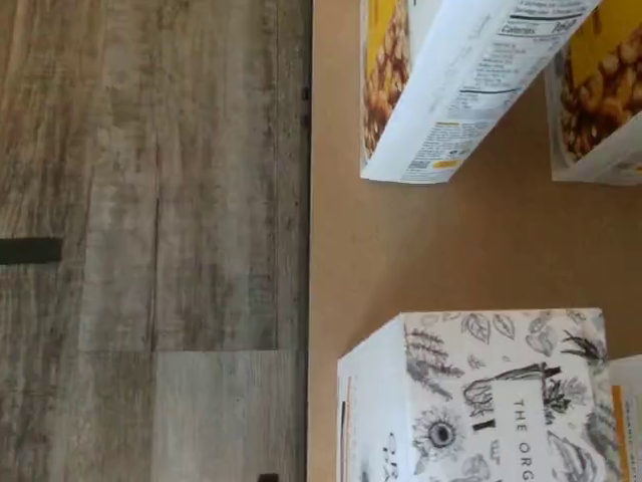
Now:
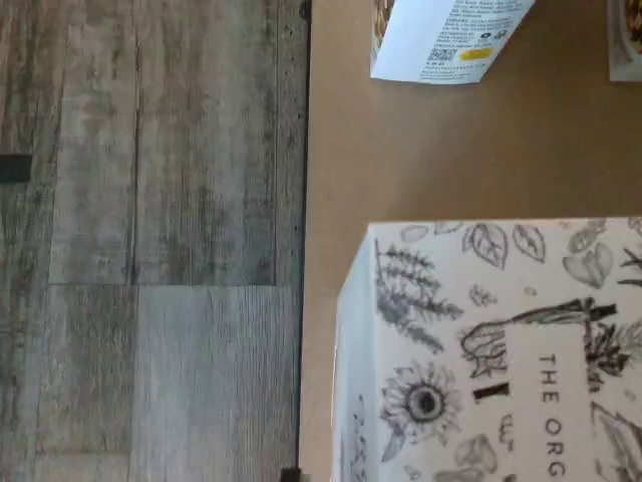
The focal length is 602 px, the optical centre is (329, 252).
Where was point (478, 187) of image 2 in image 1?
[451, 267]
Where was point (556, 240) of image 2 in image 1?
[521, 324]
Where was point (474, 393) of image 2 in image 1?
[473, 426]
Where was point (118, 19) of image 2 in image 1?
[141, 121]
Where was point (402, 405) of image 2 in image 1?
[426, 436]
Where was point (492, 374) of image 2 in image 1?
[484, 413]
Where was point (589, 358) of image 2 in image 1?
[545, 402]
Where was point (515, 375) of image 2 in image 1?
[498, 414]
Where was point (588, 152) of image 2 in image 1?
[537, 238]
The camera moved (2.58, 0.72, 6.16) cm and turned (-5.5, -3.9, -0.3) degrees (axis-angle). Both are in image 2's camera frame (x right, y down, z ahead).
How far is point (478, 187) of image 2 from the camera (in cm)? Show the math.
Match in image 1: (451, 267)
Lens distortion: small
Corrected for the turn = (451, 267) rotated by (5.5, 3.9, 0.3) degrees = (495, 210)
Shift in y = 210 − 187 = 23 px
Pixels from centre = 210 − 252 = -42 px
Depth = (focal length × move down − pixels from centre × move ahead) ÷ shift = (602 × 0.72 − (-42) × 6.16) ÷ 23 = (433.44 − (-258.72)) ÷ 23 = 692.16 ÷ 23 = 30.1 cm
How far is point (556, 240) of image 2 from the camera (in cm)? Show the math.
Match in image 1: (521, 324)
Lens distortion: small
Corrected for the turn = (521, 324) rotated by (5.5, 3.9, 0.3) degrees = (565, 268)
Shift in y = 268 − 240 = 28 px
Pixels from centre = 268 − 252 = 16 px
Depth = (focal length × move down − pixels from centre × move ahead) ÷ shift = (602 × 0.72 − 16 × 6.16) ÷ 28 = (433.44 − 98.56) ÷ 28 = 334.88 ÷ 28 = 12.0 cm
